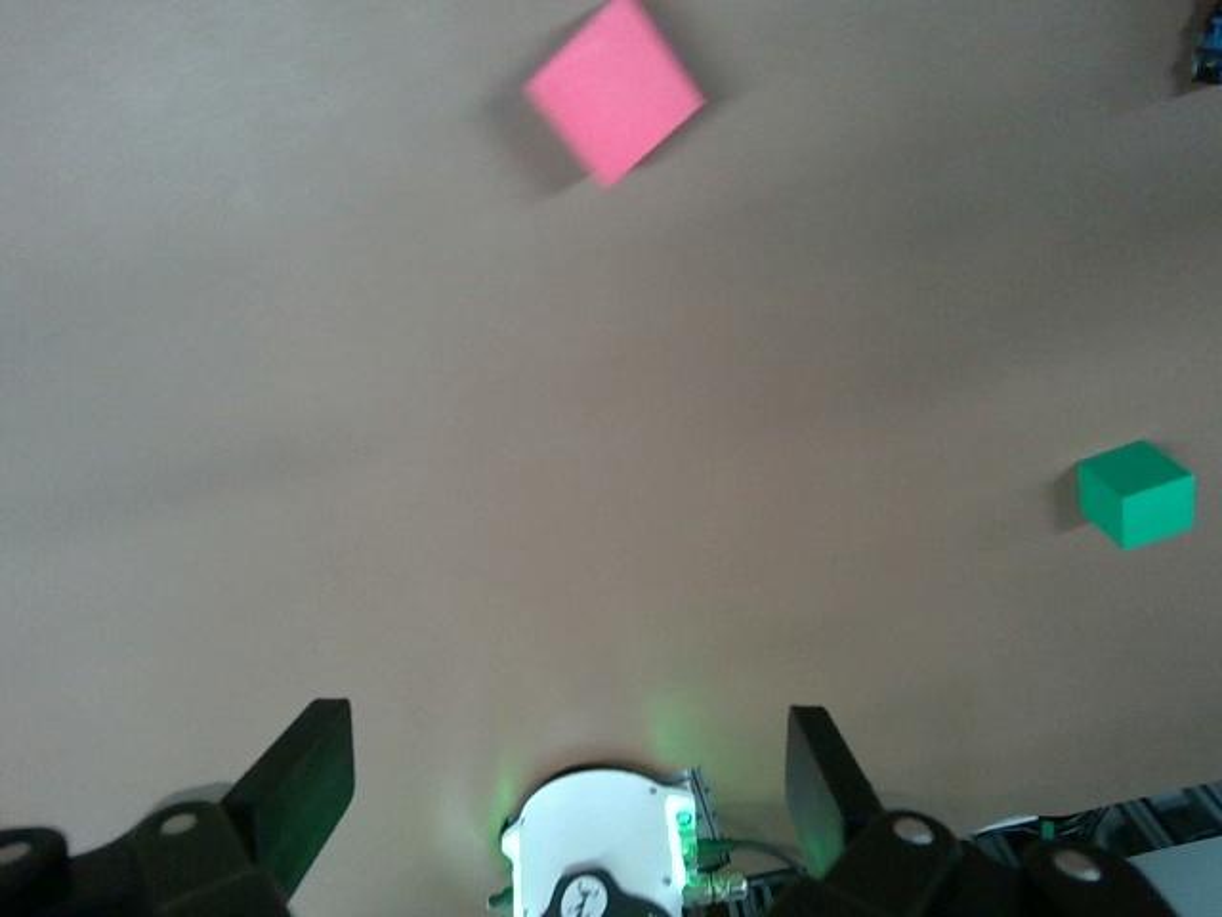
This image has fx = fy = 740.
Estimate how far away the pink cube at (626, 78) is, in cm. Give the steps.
Real size ≈ 6.2 cm
Endpoints: (561, 137), (665, 44)
Apparent size = √((665 − 561)² + (137 − 44)²) = 140 px
Distance = focal length × real size ÷ apparent size = 740 × 6.2 ÷ 140 = 32.8 cm
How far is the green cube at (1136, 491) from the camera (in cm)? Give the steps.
Real size ≈ 6.9 cm
Endpoints: (1122, 448), (1153, 540)
Apparent size = √((1153 − 1122)² + (540 − 448)²) = 97 px
Distance = focal length × real size ÷ apparent size = 740 × 6.9 ÷ 97 = 52.6 cm
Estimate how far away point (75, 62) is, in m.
0.369
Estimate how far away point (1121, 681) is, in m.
0.670
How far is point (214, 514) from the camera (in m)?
0.506
